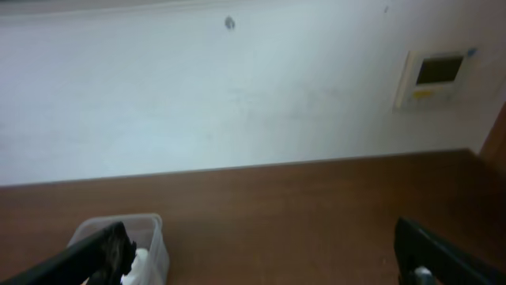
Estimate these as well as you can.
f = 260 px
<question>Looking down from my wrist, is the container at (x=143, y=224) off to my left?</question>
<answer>Yes</answer>
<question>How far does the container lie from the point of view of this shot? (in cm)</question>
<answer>41.7 cm</answer>
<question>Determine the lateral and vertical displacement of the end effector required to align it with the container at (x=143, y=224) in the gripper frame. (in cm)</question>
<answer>17.7 cm to the left and 22.5 cm down</answer>
